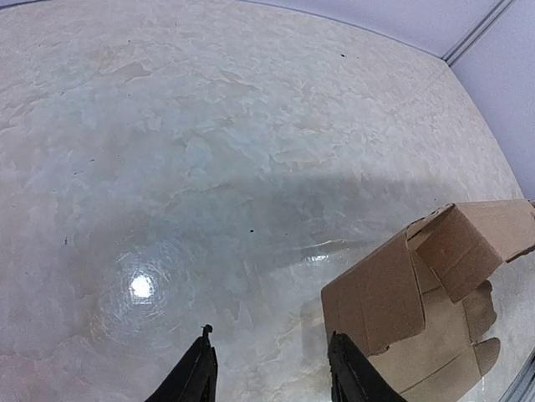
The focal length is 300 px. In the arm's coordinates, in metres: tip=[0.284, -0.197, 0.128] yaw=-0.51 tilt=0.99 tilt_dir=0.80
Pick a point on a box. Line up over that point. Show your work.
Box: pixel (413, 305)
Spot straight below the gripper: (211, 345)
Gap right in the image ≈ 0.075 m
Gap up in the image ≈ 0.014 m
Image right, in the arm's axes = (cos(yaw), sin(yaw)) = (cos(-0.51), sin(-0.51)) = (0.873, -0.488)
Image up, in the arm's axes = (-sin(yaw), cos(yaw)) = (0.488, 0.873)
Move = gap right × image right + gap up × image up = 0.075 × (0.873, -0.488) + 0.014 × (0.488, 0.873) = (0.072, -0.024) m
Goal = tip + move = (0.284, -0.197) + (0.072, -0.024) = (0.356, -0.221) m
Distance to move = √(0.072² + (-0.024)²) = 0.076 m
Lined up to begin with (within 0.02 m)? 0.076 ≥ 0.02, so no
